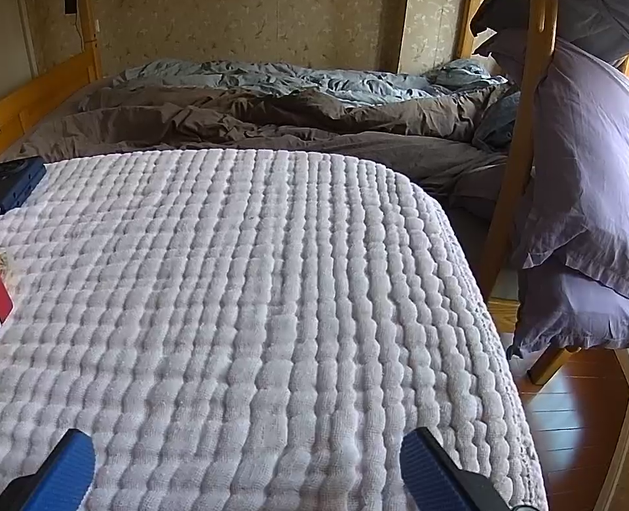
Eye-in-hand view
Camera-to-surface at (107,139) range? That's 106.7cm.
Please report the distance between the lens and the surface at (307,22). 203.1cm or so.
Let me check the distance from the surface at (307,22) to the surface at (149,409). About 235.9cm.
